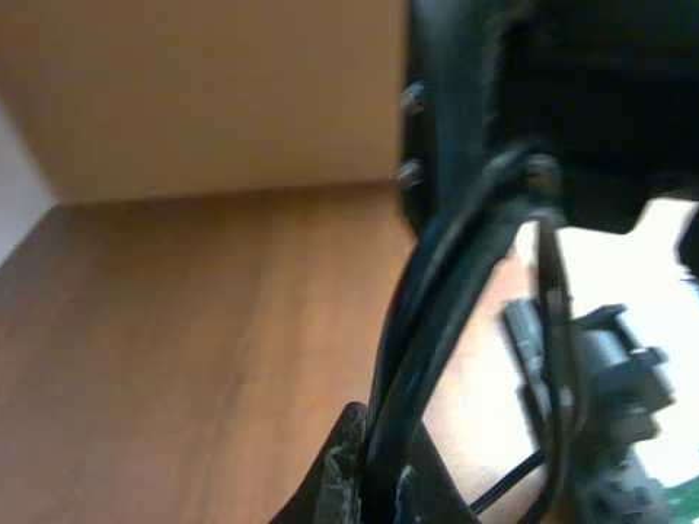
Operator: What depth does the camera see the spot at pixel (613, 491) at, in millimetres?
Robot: Approximately 379 mm
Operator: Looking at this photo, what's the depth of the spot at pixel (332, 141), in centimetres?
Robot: Approximately 83.7 cm
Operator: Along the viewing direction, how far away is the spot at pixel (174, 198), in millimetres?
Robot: Approximately 899 mm
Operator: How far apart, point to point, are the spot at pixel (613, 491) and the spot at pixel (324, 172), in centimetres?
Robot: Approximately 66.6 cm
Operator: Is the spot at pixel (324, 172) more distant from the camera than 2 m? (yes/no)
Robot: No
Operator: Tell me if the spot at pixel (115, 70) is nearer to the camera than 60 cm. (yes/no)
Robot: No
